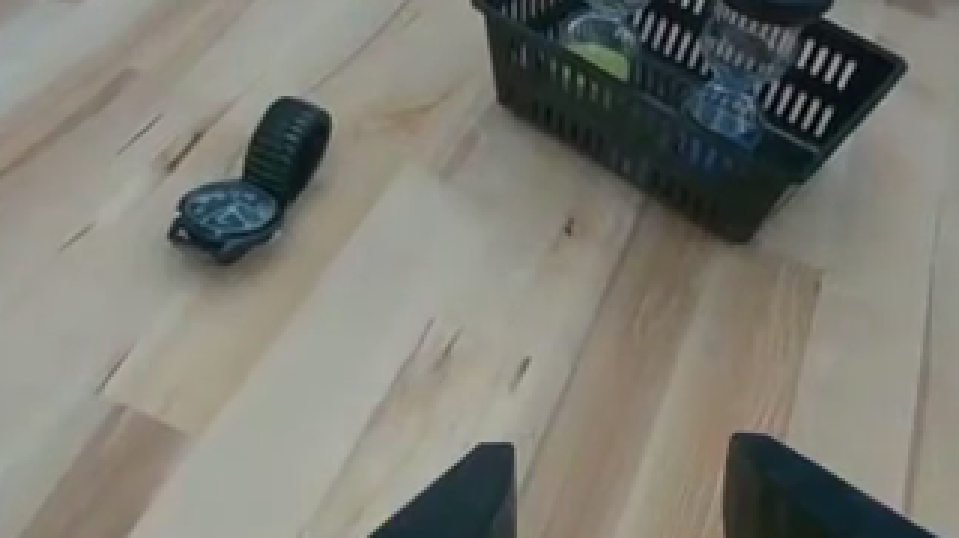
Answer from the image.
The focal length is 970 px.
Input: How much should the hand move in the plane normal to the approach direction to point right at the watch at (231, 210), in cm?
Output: 12.3 left, 3.1 down
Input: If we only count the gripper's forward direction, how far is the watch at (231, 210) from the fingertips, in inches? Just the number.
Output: 9.6
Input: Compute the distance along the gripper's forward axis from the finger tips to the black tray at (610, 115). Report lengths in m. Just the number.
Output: 0.300
